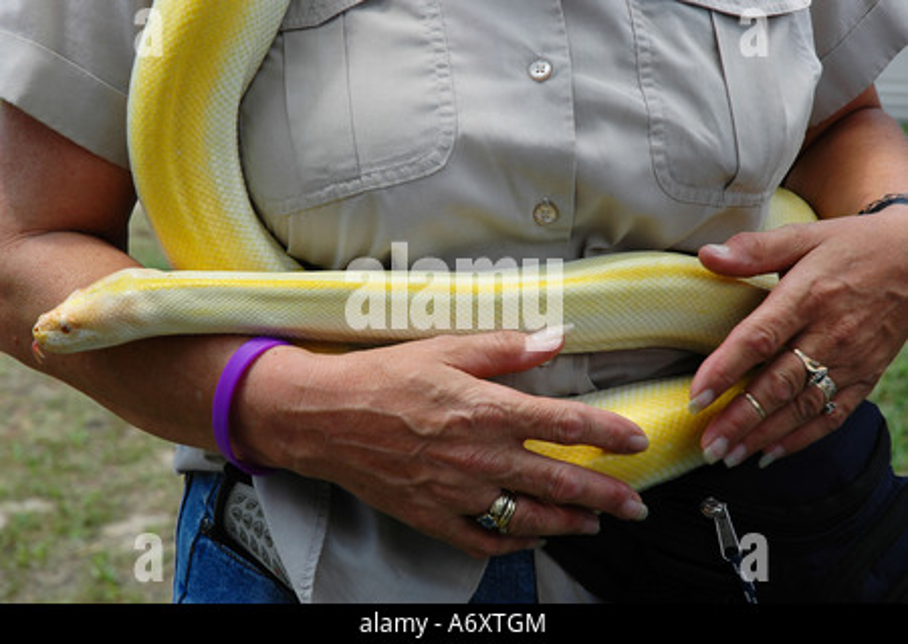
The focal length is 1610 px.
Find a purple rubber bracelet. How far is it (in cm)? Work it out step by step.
Location: (229, 398)
Edge pixels: (229, 461), (245, 344)
Apparent size = sqrt((245 - 229)**2 + (461 - 344)**2) = 118 px
Physical size ~ 5.5 cm
Depth = focal length * physical size / apparent size = 1610 * 5.5 / 118 = 75.0 cm
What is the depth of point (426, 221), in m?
0.749
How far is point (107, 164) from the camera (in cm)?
77.7
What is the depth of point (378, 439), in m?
0.736
